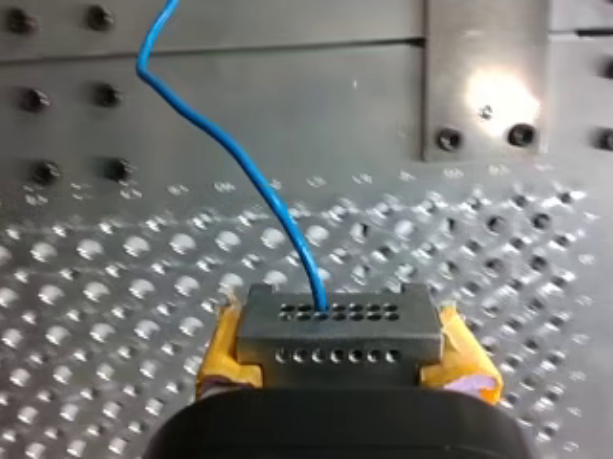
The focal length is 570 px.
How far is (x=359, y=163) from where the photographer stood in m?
0.249

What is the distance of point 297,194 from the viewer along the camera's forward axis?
0.828 feet

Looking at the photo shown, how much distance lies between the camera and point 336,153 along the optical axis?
9.77 inches

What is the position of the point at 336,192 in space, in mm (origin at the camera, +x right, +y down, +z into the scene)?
(13, -16, 252)

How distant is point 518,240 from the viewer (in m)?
0.260

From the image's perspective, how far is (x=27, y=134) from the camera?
24.6 centimetres

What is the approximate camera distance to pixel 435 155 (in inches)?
9.66

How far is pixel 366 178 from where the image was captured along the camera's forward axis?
0.251 metres

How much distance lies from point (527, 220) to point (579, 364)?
7.9 centimetres

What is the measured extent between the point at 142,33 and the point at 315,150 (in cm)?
8.3

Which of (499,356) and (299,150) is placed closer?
(299,150)

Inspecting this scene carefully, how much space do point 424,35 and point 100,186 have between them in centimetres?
15.0

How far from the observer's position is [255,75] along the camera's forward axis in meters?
0.240

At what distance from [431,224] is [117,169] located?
0.138 m

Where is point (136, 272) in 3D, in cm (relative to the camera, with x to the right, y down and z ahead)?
(-7.6, 1.9, 26.0)

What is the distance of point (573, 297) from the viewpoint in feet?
0.871

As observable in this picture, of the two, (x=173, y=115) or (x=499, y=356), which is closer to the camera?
(x=173, y=115)

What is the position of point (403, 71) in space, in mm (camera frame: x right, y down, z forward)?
(40, -66, 240)

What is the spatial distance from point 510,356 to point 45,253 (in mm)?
219

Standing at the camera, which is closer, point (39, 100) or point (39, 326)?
point (39, 100)

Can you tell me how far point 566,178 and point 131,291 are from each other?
7.88 inches
